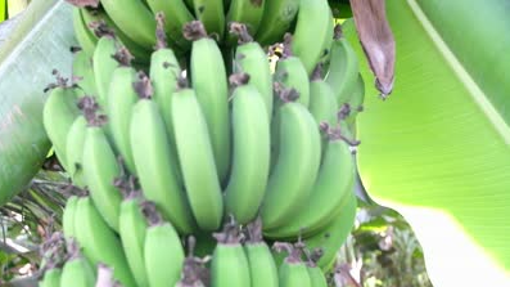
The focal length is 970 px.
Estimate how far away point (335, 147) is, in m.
0.967
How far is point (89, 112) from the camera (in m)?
0.926
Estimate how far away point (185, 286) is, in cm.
83.4
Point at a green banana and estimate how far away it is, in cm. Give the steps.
Position in the image: (211, 93)
Edge pixels: (198, 22), (224, 182)
Size in pixels = sqrt((224 - 198)^2 + (182 - 22)^2) = 162 px
Actual size ≈ 15.5 cm
Distance = focal length * actual size / size in pixels = 970 * 15.5 / 162 = 92.8 cm
